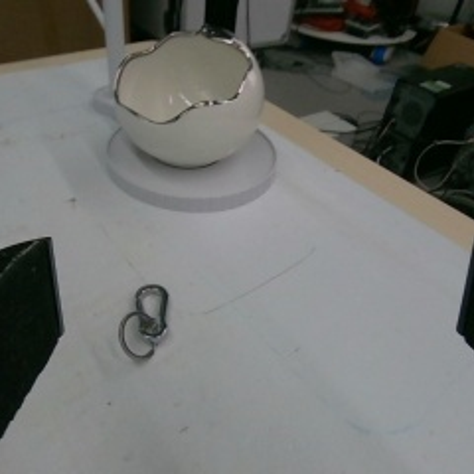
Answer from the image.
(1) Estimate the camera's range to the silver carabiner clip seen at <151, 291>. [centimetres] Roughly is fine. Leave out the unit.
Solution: 30
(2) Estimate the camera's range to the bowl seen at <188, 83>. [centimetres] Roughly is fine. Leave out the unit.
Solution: 43
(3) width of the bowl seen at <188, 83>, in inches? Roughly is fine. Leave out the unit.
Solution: 5
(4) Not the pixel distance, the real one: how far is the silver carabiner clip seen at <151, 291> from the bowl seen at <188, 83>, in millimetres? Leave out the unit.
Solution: 227
